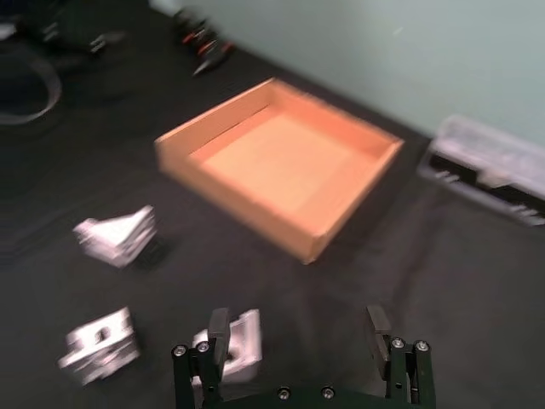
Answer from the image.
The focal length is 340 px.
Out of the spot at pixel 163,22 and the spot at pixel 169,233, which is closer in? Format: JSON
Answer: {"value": "spot at pixel 169,233"}
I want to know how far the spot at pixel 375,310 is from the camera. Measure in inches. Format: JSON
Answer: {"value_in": 6.1}
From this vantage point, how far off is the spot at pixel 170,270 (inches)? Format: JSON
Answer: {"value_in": 11.5}
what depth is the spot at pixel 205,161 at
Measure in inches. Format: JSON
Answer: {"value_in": 15.5}
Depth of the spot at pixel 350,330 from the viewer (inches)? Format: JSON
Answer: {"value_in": 11.0}
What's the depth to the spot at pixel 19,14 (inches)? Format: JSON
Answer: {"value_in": 12.9}
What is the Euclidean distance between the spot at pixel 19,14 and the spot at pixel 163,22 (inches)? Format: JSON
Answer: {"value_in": 14.7}
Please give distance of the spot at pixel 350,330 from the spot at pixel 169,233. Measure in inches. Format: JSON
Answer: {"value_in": 7.3}
